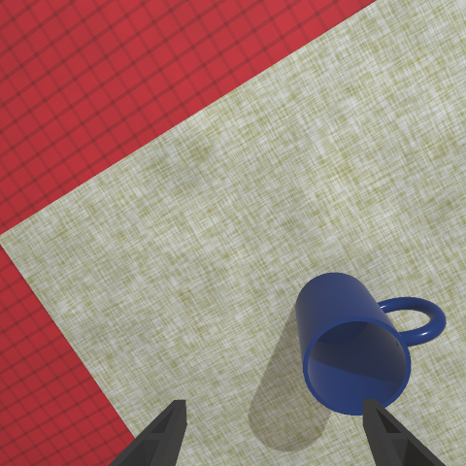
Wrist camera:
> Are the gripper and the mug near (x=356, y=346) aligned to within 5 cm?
no
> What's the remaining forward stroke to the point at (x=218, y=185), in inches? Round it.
Roughly 6 in ahead of the tips.
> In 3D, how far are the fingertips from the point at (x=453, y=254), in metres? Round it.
The gap is 0.22 m.
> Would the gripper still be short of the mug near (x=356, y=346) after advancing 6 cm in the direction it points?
yes
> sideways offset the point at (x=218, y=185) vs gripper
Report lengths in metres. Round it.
Roughly 0.04 m left for the point at (x=218, y=185).
